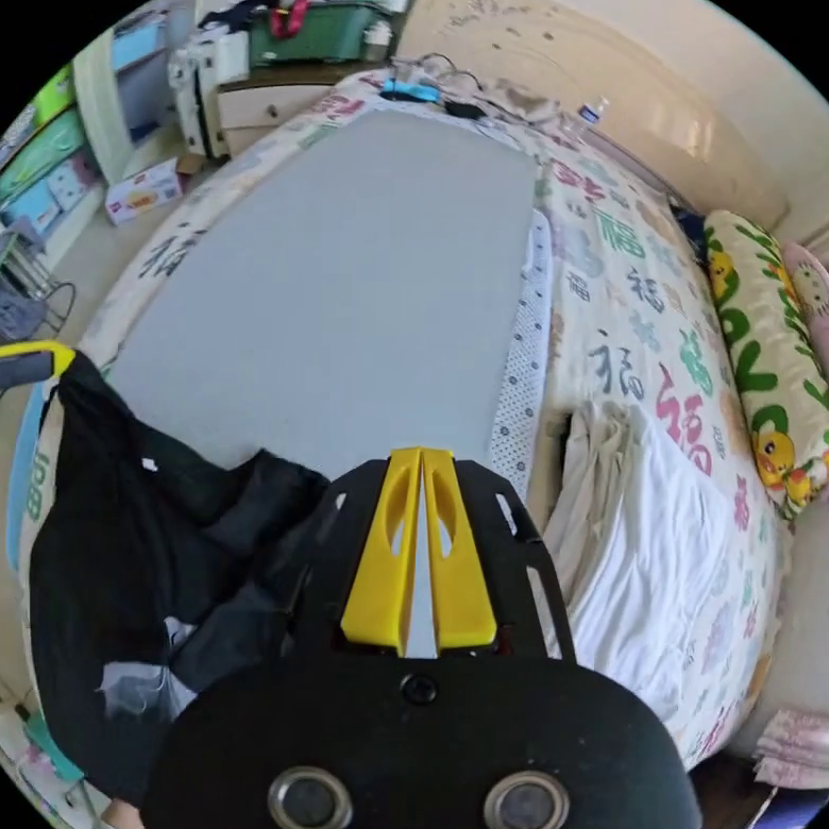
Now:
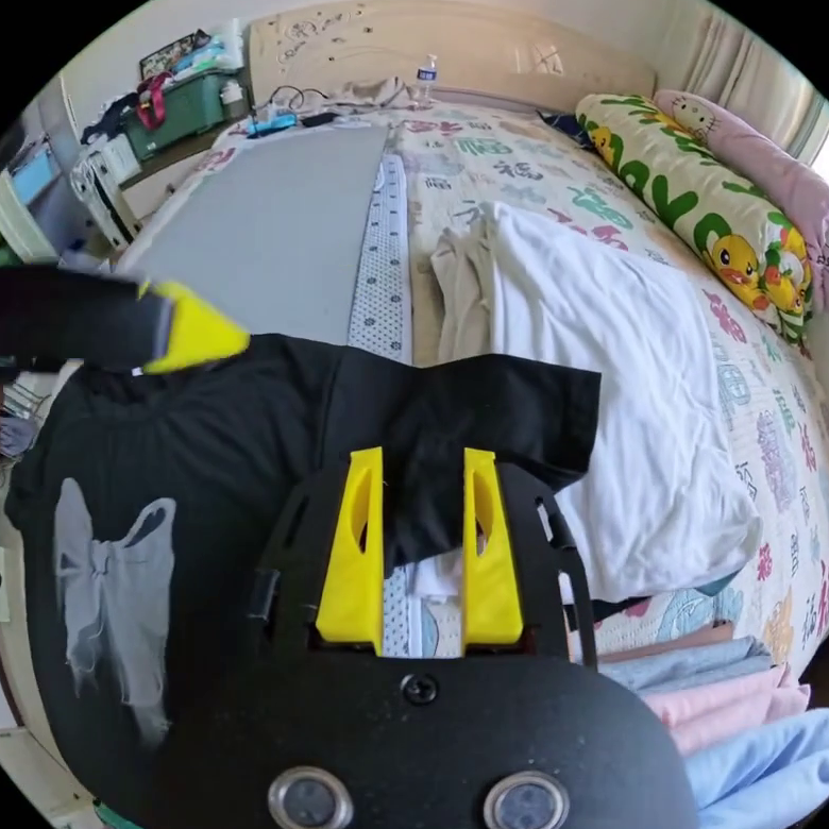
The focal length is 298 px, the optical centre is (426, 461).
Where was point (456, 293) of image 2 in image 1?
[578, 500]
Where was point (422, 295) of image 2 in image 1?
[542, 465]
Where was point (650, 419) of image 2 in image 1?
[649, 641]
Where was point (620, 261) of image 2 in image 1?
[697, 496]
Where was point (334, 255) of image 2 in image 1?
[477, 374]
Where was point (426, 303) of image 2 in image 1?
[544, 475]
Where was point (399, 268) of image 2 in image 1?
[533, 423]
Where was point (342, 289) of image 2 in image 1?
[480, 434]
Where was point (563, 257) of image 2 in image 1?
[667, 506]
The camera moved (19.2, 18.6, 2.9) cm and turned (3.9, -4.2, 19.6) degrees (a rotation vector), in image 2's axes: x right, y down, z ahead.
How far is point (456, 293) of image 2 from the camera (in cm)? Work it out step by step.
In image 1: (578, 500)
Lens distortion: too large to triangulate
Depth ≈ 30.0 cm
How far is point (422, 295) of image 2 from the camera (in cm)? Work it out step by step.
In image 1: (542, 465)
Lens distortion: too large to triangulate
Depth ≈ 34.7 cm
